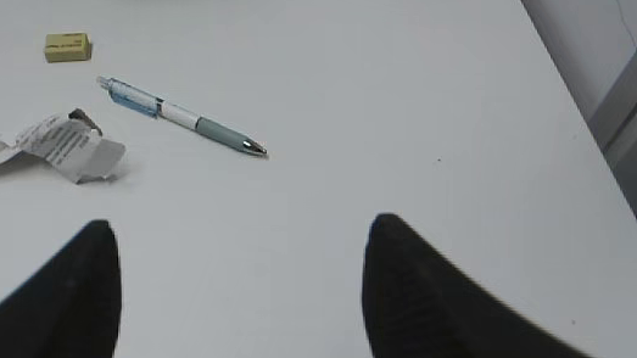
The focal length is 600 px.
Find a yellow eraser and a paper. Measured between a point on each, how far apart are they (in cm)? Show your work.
Yellow eraser: pixel (65, 45), depth ≈ 48.0 cm
Paper: pixel (67, 139), depth ≈ 39.0 cm
Offset in the image plane ≈ 8.0 cm
Depth offset = 48.0 - 39.0 = 9.0 cm
Total distance = √(offset in the image plane² + depth offset²) = √(8.0² + 9.0²) = 12.0 cm
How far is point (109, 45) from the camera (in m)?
0.49
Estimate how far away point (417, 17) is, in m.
0.51
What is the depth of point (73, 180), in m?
0.41
